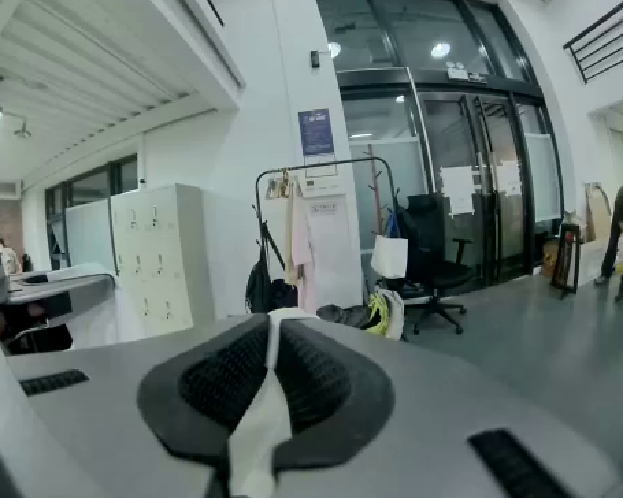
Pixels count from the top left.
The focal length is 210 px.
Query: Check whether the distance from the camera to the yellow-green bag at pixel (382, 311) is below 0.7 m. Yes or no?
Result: No.
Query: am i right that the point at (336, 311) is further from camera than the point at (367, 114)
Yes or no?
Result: No.
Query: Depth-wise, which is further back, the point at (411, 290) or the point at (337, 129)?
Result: The point at (411, 290).
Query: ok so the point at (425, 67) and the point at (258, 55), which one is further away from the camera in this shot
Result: The point at (425, 67).
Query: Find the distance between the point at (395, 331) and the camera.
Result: 1.52 m.
